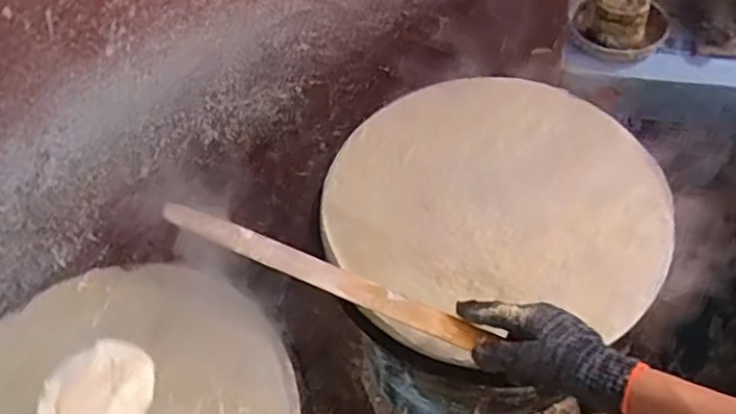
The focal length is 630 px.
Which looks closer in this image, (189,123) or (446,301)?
(446,301)

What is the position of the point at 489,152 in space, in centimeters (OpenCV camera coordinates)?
(14.5, -6.5, 75.8)

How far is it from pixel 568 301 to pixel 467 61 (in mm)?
885

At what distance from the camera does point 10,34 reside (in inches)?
28.90

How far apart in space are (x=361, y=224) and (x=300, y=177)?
652mm

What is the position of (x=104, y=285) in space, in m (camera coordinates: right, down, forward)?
(-0.294, 0.088, 0.706)

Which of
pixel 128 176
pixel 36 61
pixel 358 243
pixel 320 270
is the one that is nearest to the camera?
pixel 320 270

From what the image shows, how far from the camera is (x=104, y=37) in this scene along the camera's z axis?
32.28 inches

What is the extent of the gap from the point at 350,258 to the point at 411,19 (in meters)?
0.72

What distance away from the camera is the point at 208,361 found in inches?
24.90

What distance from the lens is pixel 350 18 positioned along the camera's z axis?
1120mm

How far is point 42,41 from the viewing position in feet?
2.51

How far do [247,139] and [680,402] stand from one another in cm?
85.4

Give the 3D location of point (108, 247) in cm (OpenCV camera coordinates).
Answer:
(-43.8, 6.8, 106.9)

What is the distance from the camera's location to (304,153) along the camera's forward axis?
130.0 centimetres

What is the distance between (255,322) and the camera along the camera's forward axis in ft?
2.18

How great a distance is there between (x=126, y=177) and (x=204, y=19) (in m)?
0.28

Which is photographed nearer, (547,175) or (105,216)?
(547,175)

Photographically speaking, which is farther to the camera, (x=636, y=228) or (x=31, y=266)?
(x=31, y=266)

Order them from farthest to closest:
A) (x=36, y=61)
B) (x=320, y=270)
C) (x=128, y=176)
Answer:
(x=128, y=176)
(x=36, y=61)
(x=320, y=270)

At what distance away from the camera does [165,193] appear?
1069 millimetres

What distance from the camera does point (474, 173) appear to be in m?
0.74

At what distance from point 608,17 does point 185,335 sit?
2.273ft
